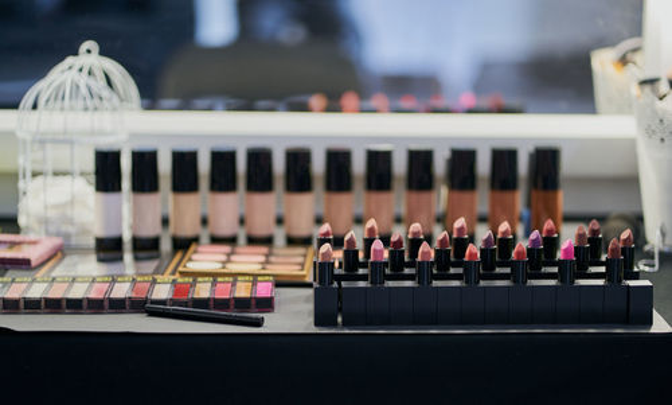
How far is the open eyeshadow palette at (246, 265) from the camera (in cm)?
132.5
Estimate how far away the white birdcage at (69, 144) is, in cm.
161.3
